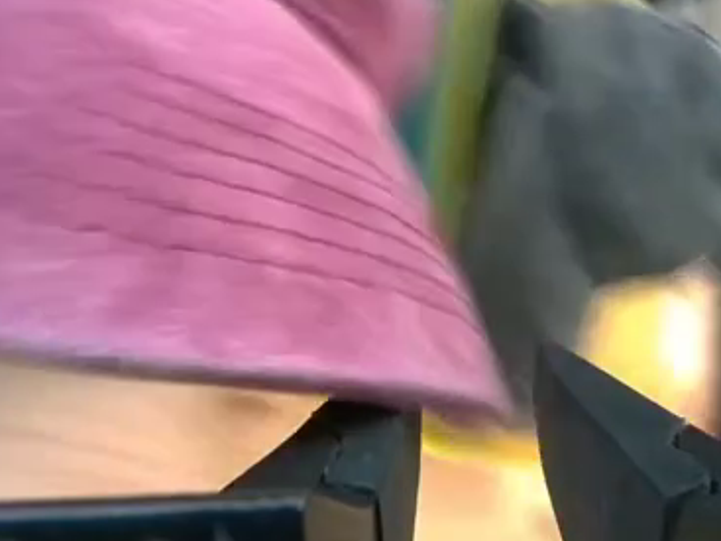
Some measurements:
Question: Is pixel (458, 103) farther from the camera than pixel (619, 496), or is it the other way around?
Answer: pixel (458, 103)

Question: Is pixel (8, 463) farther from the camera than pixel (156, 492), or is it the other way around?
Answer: pixel (156, 492)

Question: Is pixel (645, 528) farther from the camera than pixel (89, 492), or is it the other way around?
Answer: pixel (89, 492)

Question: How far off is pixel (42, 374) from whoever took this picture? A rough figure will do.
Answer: about 0.22 metres

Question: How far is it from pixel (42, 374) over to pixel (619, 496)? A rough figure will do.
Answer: about 0.20 metres

